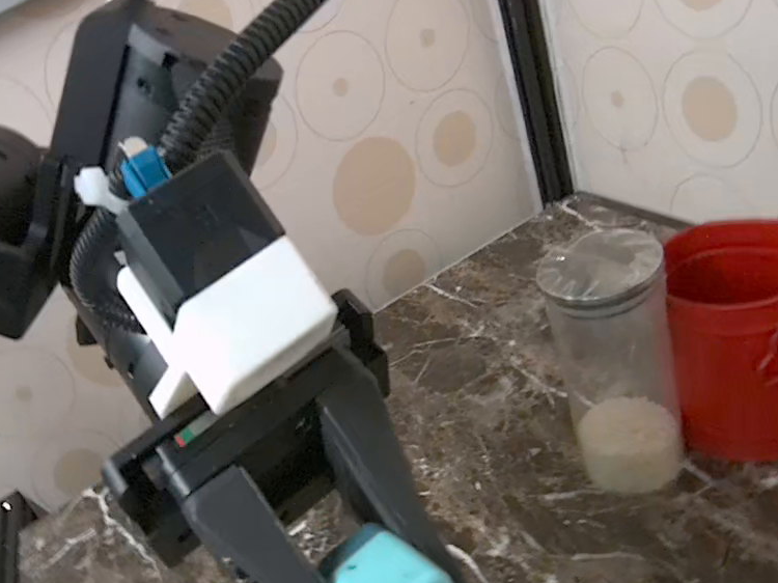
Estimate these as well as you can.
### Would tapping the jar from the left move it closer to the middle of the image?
No.

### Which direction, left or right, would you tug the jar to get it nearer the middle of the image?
Left.

